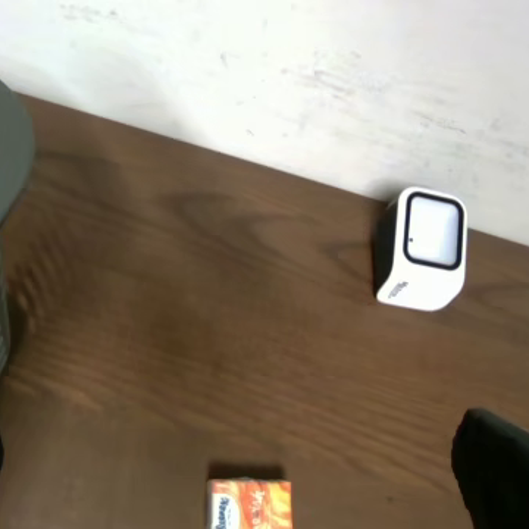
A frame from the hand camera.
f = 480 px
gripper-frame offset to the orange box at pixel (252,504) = Right 2.4 cm; down 28.9 cm; forward 20.3 cm.
